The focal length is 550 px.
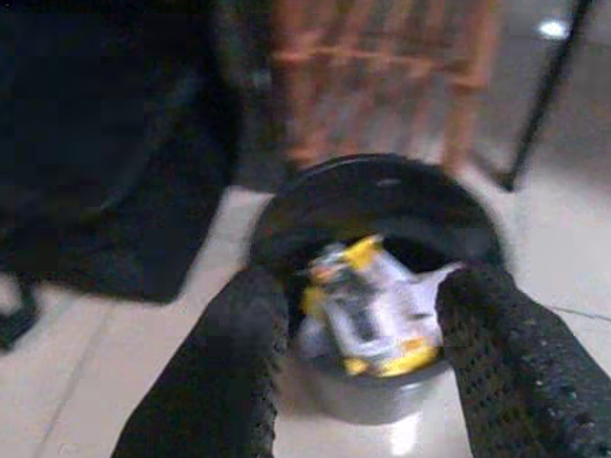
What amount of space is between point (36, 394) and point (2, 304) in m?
0.156

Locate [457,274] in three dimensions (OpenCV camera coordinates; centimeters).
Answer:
(2.7, 0.8, 9.9)

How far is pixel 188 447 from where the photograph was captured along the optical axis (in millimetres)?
62

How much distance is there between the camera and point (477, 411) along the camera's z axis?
82mm

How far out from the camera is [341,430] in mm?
666

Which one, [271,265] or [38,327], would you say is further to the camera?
[38,327]

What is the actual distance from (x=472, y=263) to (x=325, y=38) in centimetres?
33.6

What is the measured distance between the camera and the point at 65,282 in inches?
30.71

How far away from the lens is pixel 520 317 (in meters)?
0.074

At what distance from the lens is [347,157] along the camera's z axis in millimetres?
582

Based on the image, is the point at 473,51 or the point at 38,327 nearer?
the point at 473,51

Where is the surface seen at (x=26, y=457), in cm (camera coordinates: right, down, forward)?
(-35.7, 29.2, 69.8)

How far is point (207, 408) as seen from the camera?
6.5 cm

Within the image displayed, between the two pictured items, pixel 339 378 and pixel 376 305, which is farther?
pixel 376 305

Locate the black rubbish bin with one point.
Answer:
(376, 218)

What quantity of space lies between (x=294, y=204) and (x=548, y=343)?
53.4 cm

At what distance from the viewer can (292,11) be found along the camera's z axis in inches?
23.54

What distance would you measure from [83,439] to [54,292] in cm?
23.2
